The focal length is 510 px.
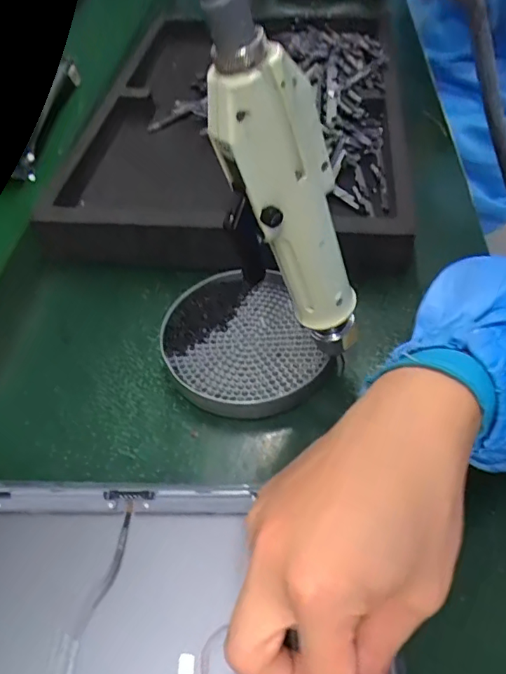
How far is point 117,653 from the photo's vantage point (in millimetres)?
233

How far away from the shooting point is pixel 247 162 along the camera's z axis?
203 mm

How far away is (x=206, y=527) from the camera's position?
26.4 cm

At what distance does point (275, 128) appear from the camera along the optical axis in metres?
0.20

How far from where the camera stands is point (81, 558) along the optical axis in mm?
260

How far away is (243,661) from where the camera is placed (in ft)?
0.64

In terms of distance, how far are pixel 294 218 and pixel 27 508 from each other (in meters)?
0.20

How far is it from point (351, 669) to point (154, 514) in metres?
0.13

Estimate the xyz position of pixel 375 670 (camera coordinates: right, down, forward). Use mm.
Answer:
(47, 127, 196)

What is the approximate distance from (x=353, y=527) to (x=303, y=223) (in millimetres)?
130

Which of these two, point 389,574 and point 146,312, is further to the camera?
point 146,312

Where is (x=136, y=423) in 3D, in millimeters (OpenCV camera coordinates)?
(-73, 54, 322)

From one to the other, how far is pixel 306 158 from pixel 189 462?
0.594ft

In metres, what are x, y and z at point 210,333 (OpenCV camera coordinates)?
(-0.029, -0.003, 0.353)

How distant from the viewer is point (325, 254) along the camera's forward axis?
0.26 metres

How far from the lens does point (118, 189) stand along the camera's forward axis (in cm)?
44.0

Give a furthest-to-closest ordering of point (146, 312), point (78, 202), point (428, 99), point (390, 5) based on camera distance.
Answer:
point (390, 5) → point (428, 99) → point (78, 202) → point (146, 312)

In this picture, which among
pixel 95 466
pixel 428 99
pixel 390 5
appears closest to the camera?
pixel 95 466

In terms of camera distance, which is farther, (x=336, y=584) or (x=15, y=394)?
(x=15, y=394)

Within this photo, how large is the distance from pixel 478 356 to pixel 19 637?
243 mm

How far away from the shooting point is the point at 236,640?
0.20 m

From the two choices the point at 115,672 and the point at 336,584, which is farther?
the point at 115,672

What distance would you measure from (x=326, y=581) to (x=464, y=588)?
0.12 metres
